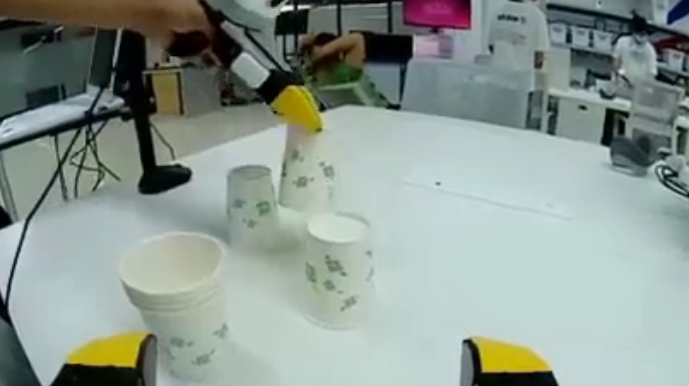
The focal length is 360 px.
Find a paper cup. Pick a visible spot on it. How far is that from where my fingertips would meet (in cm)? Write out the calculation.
Where the fingertips would meet: at (335, 313), depth: about 12.8 cm
Paper cup: at (253, 202), depth: about 40.2 cm
Ahead = object depth - fingertip depth = 40.2 - 12.8 = 27.4 cm
Right of the fingertips: about -6.9 cm
Down from the fingertips: about -1.6 cm
Total distance = sqrt(ahead^2 + right^2 + down^2) = sqrt(27.4^2 + (-6.9)^2 + (-1.6)^2) = 28.3 cm
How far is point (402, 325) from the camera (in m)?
0.288
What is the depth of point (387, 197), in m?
0.547
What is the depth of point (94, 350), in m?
0.081
